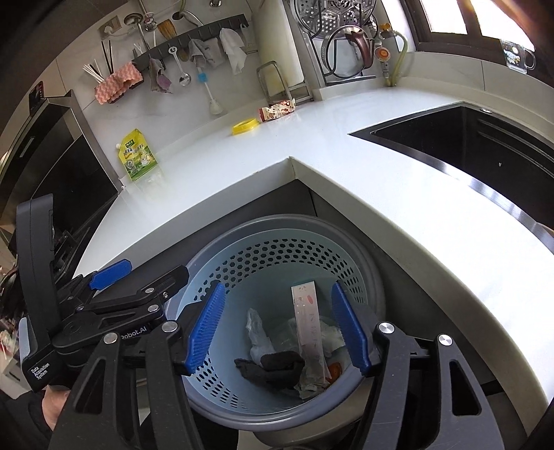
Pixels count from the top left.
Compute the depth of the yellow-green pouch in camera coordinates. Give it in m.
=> About 0.636 meters
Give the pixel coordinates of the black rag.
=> <273, 369>
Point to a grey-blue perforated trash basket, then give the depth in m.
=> <277, 232>, 0.310 meters
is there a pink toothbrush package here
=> No
